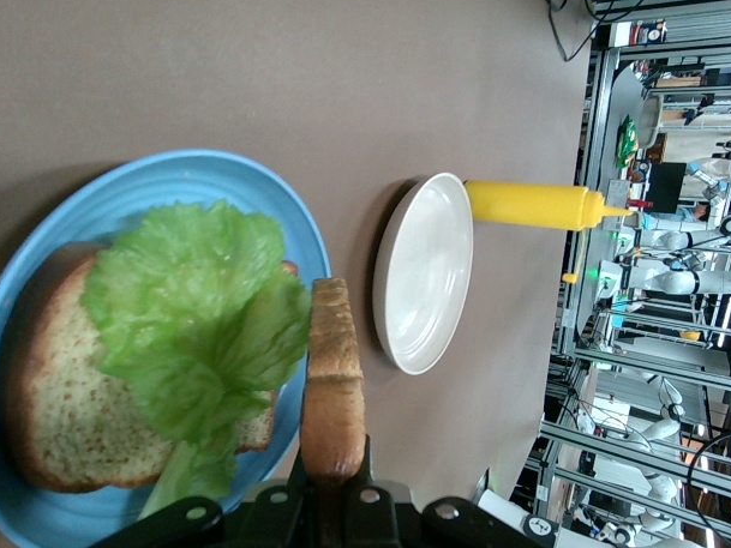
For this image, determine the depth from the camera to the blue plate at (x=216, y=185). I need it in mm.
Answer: I'd say 231 millimeters.
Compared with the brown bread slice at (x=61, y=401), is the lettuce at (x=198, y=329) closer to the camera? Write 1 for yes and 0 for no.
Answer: 0
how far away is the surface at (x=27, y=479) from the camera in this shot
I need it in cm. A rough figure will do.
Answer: Around 17 centimeters.
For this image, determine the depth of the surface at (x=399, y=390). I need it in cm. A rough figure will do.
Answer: It's about 50 centimeters away.
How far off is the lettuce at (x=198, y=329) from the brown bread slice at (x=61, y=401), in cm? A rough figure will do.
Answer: About 6 centimeters.
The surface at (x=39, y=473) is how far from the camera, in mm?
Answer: Looks like 173 millimeters.
